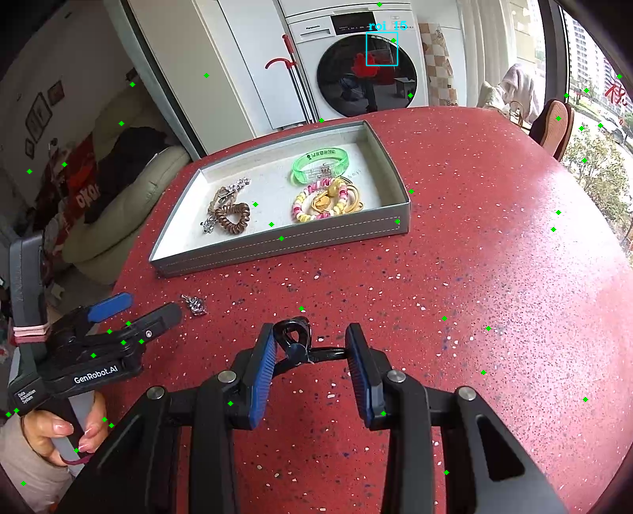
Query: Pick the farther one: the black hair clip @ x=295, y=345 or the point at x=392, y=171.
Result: The point at x=392, y=171
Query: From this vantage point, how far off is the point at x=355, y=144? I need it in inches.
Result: 13 inches
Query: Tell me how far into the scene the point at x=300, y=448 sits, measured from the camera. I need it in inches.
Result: 5 inches
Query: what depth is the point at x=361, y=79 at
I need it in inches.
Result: 35 inches
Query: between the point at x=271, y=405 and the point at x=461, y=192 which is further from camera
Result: The point at x=461, y=192
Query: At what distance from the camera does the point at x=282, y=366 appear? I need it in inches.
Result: 5 inches
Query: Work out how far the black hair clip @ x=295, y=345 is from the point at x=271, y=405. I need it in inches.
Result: 3 inches
